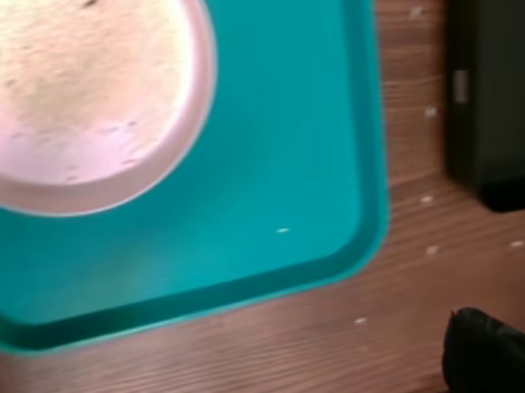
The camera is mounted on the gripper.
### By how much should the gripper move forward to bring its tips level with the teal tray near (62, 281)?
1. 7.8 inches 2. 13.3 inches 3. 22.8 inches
1.

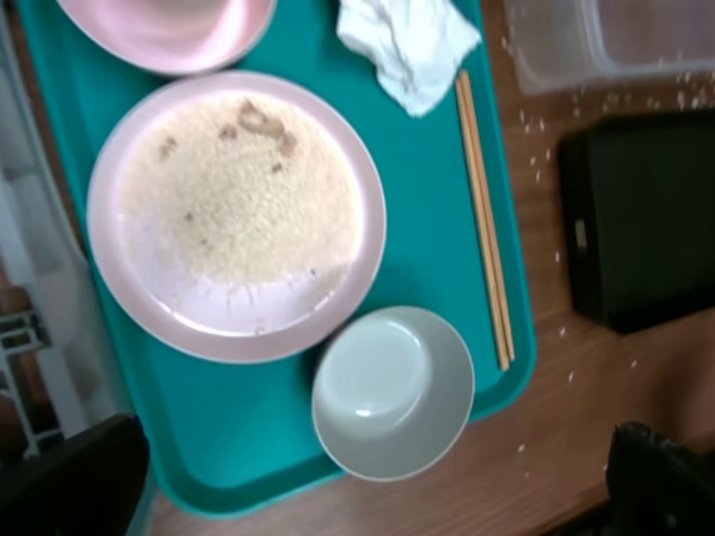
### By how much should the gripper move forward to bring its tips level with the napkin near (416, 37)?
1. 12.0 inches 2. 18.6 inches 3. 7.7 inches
1.

